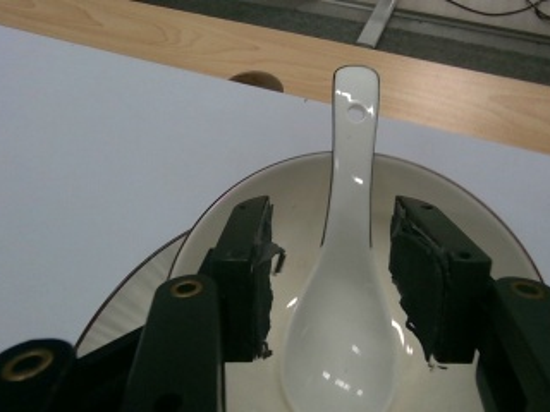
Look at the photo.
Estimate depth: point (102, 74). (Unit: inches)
The camera is 11.2 in from point (102, 74).
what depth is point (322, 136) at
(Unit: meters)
About 0.239 m from the camera.
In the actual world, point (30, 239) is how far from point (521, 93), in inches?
About 13.7 in, straight-line.
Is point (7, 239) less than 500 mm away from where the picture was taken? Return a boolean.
True
